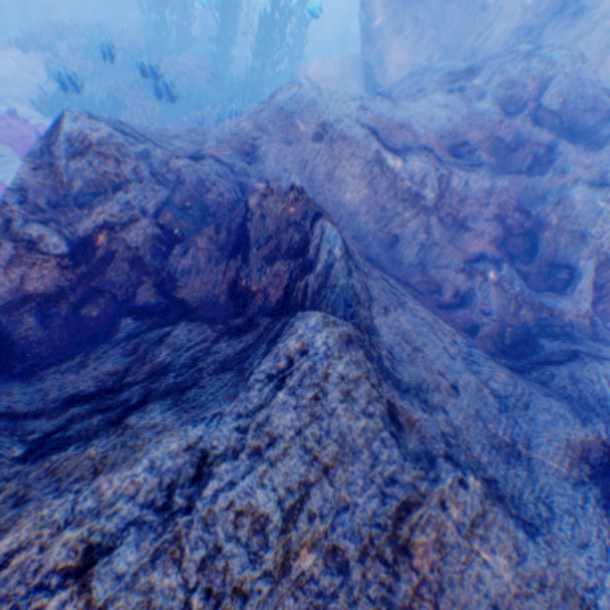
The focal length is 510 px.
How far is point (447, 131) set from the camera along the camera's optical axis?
8.98 metres

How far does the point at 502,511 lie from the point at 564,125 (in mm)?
8470

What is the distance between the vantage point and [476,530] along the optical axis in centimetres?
338

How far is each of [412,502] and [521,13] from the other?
1553 cm

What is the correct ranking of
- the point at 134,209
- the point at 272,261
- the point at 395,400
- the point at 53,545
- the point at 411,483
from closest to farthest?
the point at 53,545 → the point at 411,483 → the point at 395,400 → the point at 272,261 → the point at 134,209

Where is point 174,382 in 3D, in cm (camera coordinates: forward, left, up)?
(375, 98, -59)

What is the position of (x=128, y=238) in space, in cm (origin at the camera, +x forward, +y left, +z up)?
(556, 192, 69)

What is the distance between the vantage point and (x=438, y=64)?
13.0m

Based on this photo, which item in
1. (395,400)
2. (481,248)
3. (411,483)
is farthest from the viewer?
(481,248)

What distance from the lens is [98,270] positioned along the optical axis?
17.9ft

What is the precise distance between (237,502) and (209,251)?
3.22m

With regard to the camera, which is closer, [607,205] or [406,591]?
[406,591]

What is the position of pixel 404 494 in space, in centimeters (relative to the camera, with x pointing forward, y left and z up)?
(322, -64, -123)

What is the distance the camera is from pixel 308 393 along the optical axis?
3.29m

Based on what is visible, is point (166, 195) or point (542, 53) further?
point (542, 53)

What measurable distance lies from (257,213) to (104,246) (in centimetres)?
167

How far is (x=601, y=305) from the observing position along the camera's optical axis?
26.3 ft

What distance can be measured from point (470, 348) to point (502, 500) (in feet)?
7.32

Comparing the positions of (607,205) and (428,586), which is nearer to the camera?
(428,586)

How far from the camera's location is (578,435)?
461 centimetres

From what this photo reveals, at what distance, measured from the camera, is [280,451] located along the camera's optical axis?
308 cm

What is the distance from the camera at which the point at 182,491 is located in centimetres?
280

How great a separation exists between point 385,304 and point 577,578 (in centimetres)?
275
